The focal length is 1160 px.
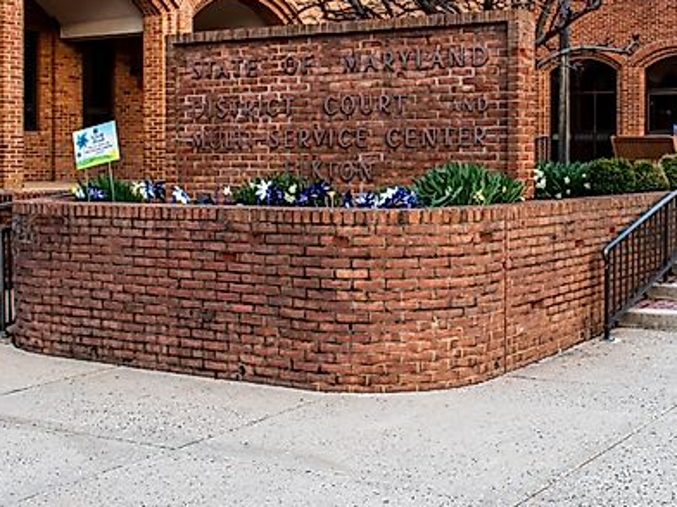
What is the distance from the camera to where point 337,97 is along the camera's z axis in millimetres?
10423

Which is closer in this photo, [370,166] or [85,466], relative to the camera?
[85,466]

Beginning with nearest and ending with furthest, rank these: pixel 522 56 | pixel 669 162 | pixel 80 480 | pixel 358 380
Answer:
pixel 80 480 → pixel 358 380 → pixel 522 56 → pixel 669 162

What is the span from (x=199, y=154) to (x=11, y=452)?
529cm

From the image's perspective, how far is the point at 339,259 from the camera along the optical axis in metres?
7.79

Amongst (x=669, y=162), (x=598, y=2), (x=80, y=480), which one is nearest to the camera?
(x=80, y=480)

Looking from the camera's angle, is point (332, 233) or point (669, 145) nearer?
point (332, 233)

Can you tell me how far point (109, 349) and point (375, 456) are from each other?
3.40 m

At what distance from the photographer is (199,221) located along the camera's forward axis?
8.46m

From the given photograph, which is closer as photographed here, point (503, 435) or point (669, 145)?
point (503, 435)

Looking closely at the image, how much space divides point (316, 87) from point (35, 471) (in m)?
5.27

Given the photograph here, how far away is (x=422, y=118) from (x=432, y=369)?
2832mm

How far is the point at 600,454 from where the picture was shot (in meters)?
6.16

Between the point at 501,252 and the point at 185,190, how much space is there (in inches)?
168

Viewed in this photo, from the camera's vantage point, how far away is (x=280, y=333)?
8.04 meters

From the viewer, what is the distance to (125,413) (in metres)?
7.41

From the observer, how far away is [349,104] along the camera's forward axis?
34.0 ft

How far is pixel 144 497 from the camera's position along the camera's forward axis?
5.65 meters

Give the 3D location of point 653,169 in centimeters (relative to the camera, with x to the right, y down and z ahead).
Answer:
(319, -84, 1155)

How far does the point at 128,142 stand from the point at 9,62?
6761 mm

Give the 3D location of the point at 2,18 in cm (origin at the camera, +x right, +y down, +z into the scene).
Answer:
(-521, -368, 1835)

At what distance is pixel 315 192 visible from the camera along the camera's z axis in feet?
28.7

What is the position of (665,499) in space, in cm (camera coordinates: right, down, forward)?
(152, 114, 536)
